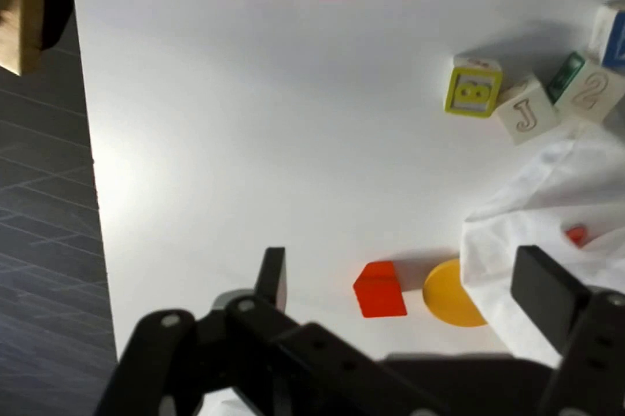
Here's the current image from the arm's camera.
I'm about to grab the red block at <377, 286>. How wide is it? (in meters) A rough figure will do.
around 0.04 meters
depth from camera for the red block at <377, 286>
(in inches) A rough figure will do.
around 15 inches
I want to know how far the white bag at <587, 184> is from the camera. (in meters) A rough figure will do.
around 0.28 meters
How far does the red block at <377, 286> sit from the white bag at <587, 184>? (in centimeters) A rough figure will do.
around 18 centimeters
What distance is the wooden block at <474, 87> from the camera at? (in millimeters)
around 263 millimeters
